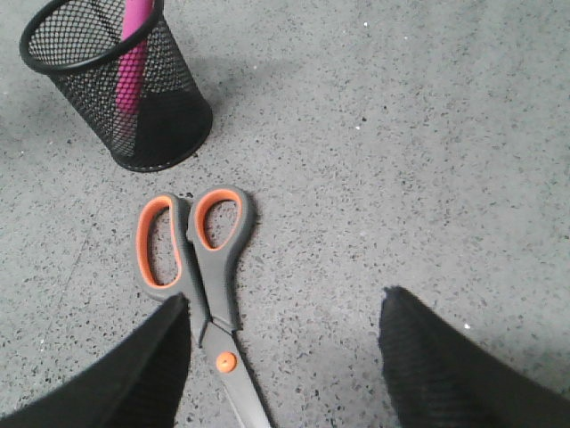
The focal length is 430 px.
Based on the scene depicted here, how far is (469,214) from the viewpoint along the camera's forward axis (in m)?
0.245

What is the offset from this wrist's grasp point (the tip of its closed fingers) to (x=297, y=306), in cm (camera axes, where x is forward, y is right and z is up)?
(12.0, 0.4, -2.3)

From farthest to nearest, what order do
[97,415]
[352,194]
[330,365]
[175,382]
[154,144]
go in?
1. [154,144]
2. [352,194]
3. [330,365]
4. [175,382]
5. [97,415]

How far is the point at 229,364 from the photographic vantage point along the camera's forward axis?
0.723 feet

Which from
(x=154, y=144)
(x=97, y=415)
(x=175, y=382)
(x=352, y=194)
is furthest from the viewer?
(x=154, y=144)

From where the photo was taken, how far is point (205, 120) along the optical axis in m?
0.323

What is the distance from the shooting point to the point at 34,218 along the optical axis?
0.317m

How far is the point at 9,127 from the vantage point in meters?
0.387

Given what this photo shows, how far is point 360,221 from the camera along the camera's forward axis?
0.258 metres

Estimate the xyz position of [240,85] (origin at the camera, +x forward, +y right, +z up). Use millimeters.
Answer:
(353, -39, 97)

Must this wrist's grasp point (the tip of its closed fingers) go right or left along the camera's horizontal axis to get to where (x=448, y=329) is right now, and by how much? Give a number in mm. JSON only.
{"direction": "right", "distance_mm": 32}

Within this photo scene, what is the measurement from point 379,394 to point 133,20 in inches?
9.64

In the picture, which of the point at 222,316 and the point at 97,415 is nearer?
the point at 97,415

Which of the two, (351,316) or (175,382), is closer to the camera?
(175,382)

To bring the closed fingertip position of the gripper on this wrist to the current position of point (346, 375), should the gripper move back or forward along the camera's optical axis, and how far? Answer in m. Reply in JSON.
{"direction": "forward", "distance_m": 0.095}

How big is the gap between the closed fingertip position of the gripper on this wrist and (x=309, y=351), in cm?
11.4

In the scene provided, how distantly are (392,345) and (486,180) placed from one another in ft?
0.595

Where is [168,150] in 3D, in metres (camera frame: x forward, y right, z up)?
(0.309, -0.084, 0.039)

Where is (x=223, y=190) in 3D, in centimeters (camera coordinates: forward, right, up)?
(27.8, -4.2, 0.9)

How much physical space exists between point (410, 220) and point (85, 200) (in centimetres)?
22.6

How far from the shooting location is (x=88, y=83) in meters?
0.252

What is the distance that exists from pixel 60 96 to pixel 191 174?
0.180 meters

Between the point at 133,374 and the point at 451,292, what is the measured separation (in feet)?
0.605

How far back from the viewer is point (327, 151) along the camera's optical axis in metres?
0.294

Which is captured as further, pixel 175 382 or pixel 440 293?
pixel 440 293

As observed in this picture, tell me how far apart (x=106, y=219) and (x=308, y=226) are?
0.468 ft

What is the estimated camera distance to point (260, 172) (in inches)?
11.67
